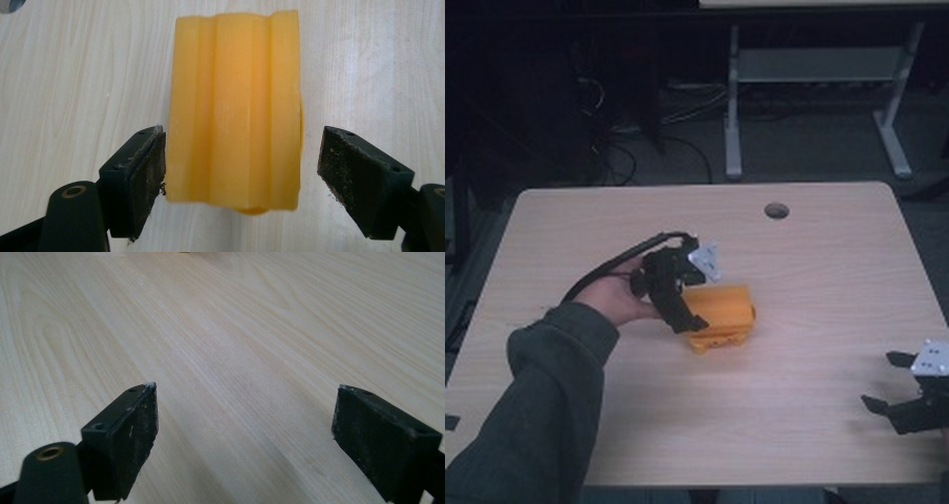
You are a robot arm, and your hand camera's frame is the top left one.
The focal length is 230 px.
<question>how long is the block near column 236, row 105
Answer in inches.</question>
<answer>4.1 inches</answer>
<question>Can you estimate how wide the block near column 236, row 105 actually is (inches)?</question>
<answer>2.8 inches</answer>
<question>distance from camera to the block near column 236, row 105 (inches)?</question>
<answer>4.7 inches</answer>
